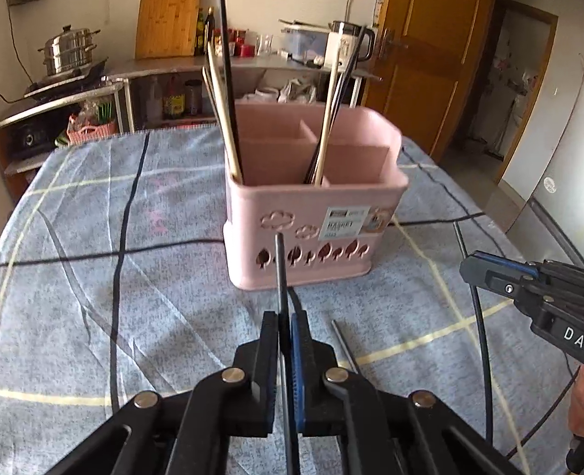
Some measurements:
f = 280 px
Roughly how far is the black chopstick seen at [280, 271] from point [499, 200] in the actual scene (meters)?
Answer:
Around 2.786 meters, point to point.
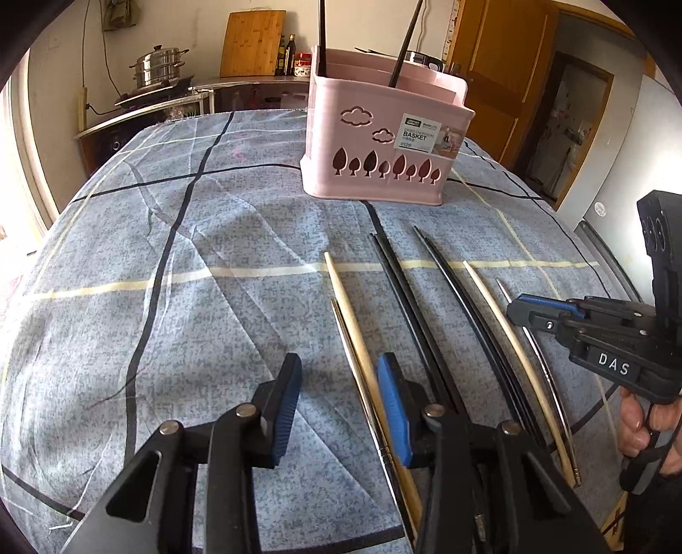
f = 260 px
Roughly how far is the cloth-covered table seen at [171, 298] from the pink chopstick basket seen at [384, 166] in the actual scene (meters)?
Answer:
Around 0.203 meters, point to point.
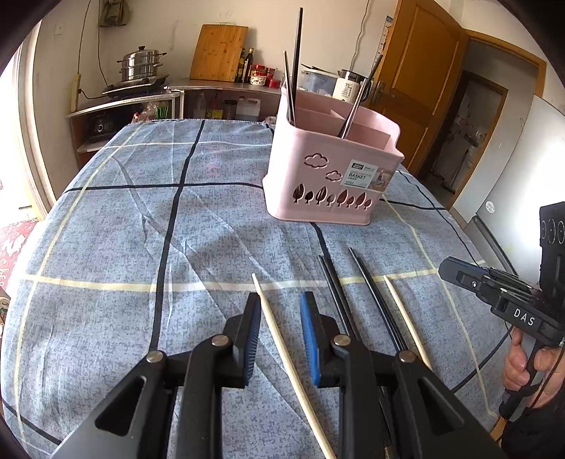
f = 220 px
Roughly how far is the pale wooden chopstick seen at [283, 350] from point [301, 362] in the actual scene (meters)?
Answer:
Around 0.017 meters, point to point.
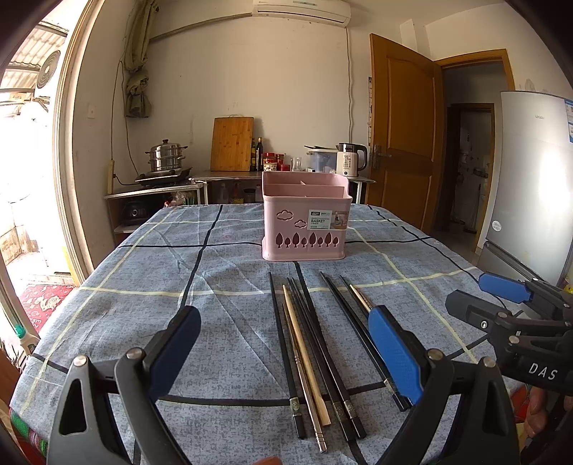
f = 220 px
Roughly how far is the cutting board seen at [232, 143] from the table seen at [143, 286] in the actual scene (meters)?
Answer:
Around 1.512 meters, point to point.
